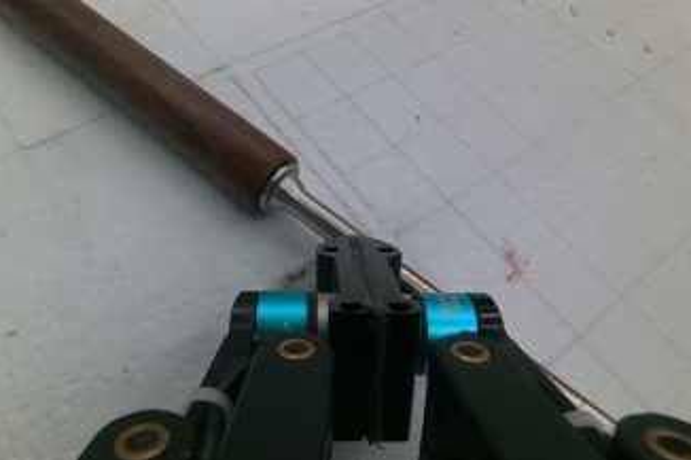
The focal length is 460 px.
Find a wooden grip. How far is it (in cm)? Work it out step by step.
Location: (225, 147)
Edge pixels: (122, 107), (158, 59)
Span in pixels = √((158 - 122)² + (107 - 59)²) = 60 px
Real span ≈ 1.6 cm
Depth = focal length × real span / span in pixels = 460 × 1.6 / 60 = 12.3 cm
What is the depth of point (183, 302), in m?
0.107
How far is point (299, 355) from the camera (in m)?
0.068
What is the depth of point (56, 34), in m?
0.132
